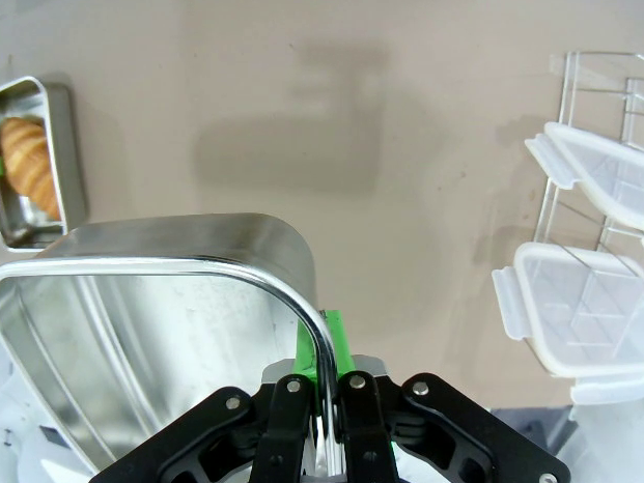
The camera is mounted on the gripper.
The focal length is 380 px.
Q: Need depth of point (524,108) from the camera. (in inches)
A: 12.0 inches
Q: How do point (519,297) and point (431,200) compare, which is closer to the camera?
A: Point (519,297)
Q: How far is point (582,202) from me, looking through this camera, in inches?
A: 13.1 inches
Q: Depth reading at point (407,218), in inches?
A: 13.9 inches
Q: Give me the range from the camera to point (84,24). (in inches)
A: 11.4 inches
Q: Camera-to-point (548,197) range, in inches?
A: 13.2 inches
